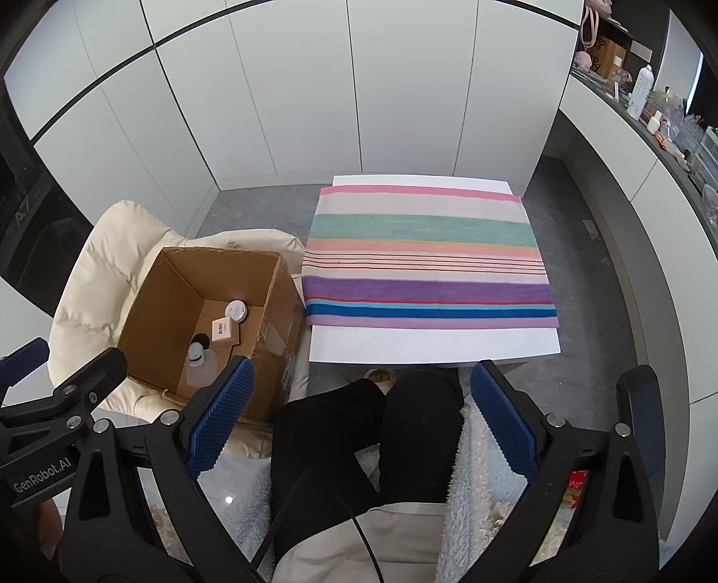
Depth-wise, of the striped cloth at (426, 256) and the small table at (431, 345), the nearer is the small table.
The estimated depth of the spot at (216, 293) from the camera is 60.2 centimetres.
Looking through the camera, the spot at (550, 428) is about 6.2 centimetres away.
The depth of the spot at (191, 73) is 81.7 centimetres.
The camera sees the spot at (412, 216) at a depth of 68.9 centimetres.
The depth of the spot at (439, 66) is 80.1 centimetres.
